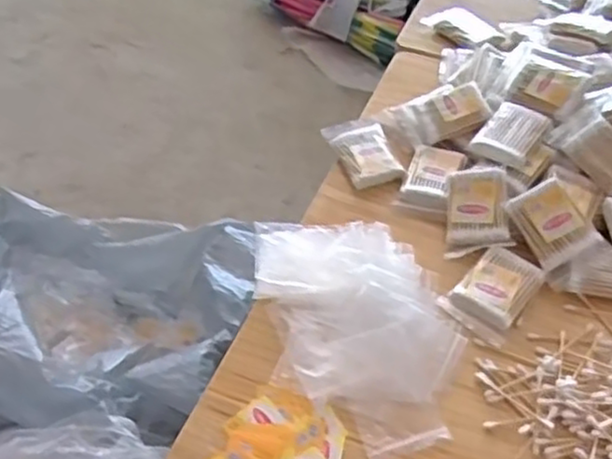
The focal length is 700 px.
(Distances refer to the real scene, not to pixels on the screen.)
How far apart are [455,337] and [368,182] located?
0.187 m

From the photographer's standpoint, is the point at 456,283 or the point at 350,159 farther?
the point at 350,159

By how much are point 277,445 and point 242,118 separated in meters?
1.096

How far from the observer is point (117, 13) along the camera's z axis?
177.3 cm

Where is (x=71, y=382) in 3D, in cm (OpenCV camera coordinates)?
(-29.4, 19.1, 87.5)

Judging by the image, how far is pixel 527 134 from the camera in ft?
2.163

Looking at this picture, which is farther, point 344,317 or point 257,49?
point 257,49

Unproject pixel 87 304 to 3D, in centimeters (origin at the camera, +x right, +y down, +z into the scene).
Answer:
(-35.5, 12.2, 113.5)

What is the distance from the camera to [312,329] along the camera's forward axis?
0.567 metres

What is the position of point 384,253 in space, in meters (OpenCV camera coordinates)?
(0.068, 0.021, 0.603)

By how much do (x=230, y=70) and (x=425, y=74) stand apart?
950 millimetres

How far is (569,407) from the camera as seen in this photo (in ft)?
1.695

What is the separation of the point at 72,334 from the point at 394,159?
66.7 cm

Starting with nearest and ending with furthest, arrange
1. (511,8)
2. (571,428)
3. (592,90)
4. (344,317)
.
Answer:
(571,428) < (344,317) < (592,90) < (511,8)

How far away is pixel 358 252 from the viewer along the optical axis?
1.948ft

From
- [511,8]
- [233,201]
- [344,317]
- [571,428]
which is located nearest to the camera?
[571,428]

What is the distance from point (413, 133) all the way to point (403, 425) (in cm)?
31.0

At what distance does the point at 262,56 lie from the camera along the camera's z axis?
1684 millimetres

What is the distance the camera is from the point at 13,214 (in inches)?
46.18

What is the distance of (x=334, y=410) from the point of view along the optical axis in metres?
0.526

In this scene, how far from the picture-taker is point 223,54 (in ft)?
5.615

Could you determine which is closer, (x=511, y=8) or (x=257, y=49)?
(x=511, y=8)

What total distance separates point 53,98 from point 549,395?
53.69 inches
